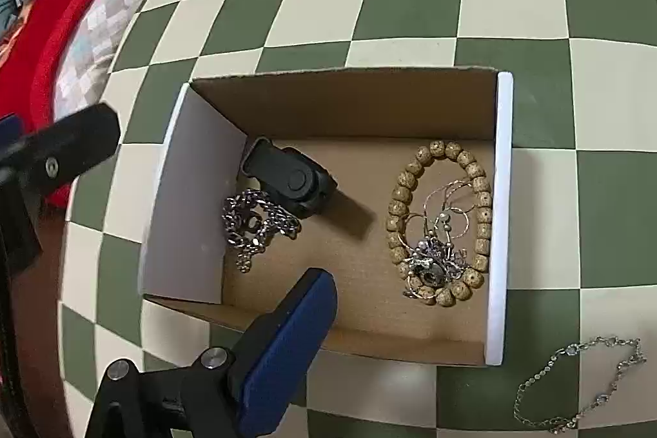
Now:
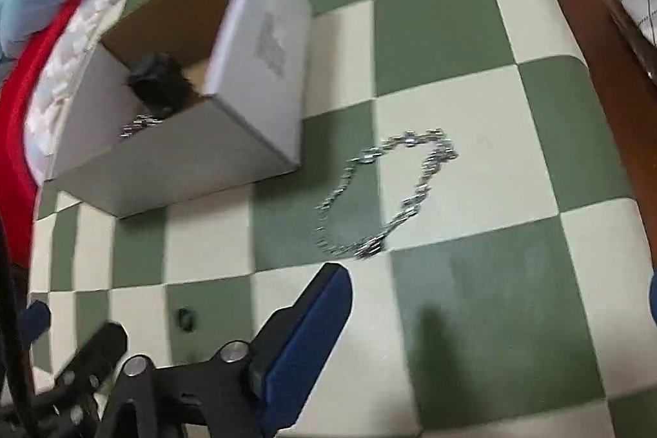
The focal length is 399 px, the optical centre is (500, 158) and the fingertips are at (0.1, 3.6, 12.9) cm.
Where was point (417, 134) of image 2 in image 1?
[618, 338]
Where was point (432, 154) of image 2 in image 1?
[628, 360]
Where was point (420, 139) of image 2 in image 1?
[619, 343]
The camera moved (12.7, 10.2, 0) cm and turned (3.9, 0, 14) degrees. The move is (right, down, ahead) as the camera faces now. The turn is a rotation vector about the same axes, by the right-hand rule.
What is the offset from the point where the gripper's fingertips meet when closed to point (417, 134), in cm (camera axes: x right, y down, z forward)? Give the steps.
In image 1: (618, 338)
Lens distortion: too large to triangulate
Depth by eye ≈ 18.8 cm
Right of the camera = (x - centre x) * depth / focal length = (417 - 500) * 18.8 / 399 = -3.9 cm
Down from the camera = (y - centre y) * depth / focal length = (134 - 158) * 18.8 / 399 = -1.1 cm
From the fingertips = (right, down, depth) - fingertips = (-3.9, -1.1, 18.8) - (0.1, 3.6, 12.9) = (-4.0, -4.7, 5.9) cm
Is that point where the fingertips would close? no
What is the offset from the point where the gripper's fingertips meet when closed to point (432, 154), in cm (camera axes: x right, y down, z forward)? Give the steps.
In image 1: (628, 360)
Lens distortion: too large to triangulate
Depth by eye ≈ 18.3 cm
Right of the camera = (x - centre x) * depth / focal length = (432 - 500) * 18.3 / 399 = -3.1 cm
Down from the camera = (y - centre y) * depth / focal length = (154 - 158) * 18.3 / 399 = -0.2 cm
From the fingertips = (right, down, depth) - fingertips = (-3.1, -0.2, 18.3) - (0.1, 3.6, 12.9) = (-3.2, -3.8, 5.4) cm
Is that point where the fingertips would close? no
